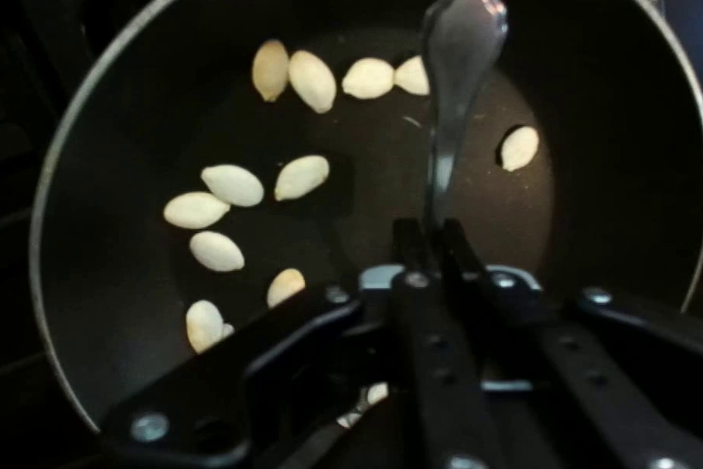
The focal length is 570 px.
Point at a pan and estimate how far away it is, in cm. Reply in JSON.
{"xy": [593, 217], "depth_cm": 19.9}
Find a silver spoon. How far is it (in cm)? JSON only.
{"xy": [459, 42], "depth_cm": 13.4}
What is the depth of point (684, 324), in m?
0.11
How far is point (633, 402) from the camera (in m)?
0.08
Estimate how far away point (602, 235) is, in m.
0.20
